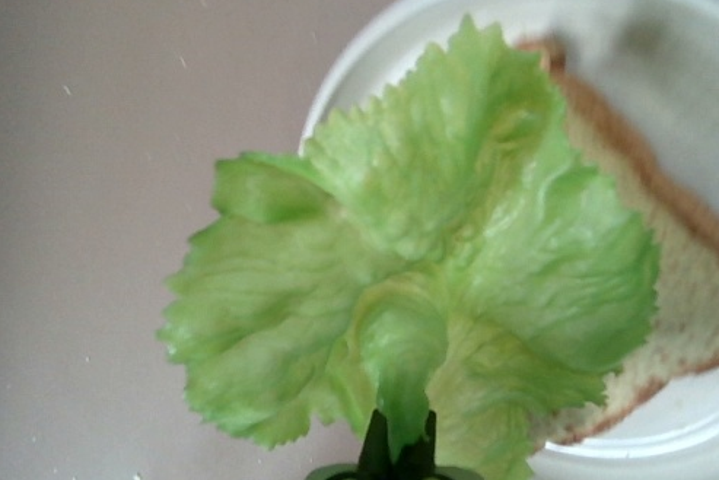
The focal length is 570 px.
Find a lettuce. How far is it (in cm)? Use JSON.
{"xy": [438, 261], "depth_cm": 14.5}
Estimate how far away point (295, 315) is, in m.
0.143
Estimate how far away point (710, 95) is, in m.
0.156
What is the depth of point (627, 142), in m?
0.163
